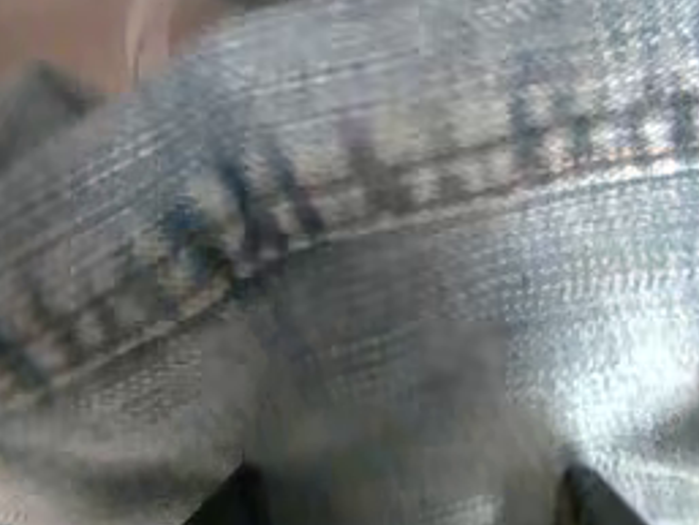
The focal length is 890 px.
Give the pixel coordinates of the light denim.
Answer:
[692,259]

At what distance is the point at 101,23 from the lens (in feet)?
0.48

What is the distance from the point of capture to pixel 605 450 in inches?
4.35

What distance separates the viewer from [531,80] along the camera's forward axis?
10.0cm

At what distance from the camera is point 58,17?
150mm

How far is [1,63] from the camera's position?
159 mm

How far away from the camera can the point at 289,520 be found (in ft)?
0.37

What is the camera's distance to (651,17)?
0.10 meters

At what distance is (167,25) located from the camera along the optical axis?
142mm
